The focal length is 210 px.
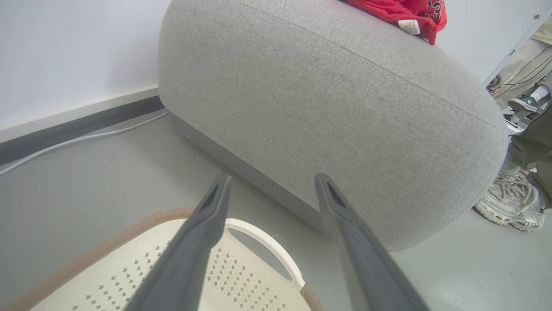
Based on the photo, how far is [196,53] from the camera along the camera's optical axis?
0.316 metres

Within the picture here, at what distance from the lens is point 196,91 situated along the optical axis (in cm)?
34.7

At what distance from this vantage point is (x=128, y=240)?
0.666 ft

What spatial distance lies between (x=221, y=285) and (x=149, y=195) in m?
0.229

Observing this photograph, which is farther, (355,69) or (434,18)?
(434,18)

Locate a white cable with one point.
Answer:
[77,139]

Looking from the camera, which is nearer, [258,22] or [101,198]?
[258,22]

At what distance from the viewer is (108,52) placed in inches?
15.86

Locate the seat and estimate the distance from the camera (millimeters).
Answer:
(345, 108), 252 millimeters

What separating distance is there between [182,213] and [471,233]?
2.615 feet

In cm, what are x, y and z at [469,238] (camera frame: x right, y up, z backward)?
(55.2, -21.2, -58.8)

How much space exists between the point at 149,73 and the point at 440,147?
614mm

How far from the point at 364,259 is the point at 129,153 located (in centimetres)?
53.2

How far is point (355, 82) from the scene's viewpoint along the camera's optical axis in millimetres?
243

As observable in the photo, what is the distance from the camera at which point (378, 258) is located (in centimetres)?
6.1

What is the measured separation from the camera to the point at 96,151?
0.425 meters

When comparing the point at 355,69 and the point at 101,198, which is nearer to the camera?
the point at 355,69

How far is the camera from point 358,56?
0.799 ft

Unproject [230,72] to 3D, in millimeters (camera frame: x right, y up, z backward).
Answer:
(-71, 135, -301)
